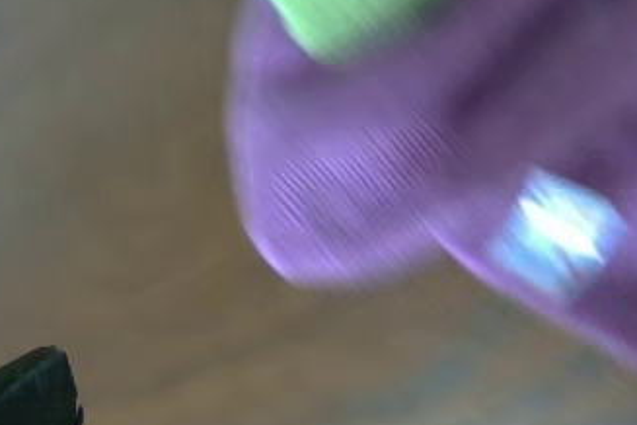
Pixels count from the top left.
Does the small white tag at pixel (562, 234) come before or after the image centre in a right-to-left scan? before
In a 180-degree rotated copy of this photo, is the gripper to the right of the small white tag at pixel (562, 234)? yes
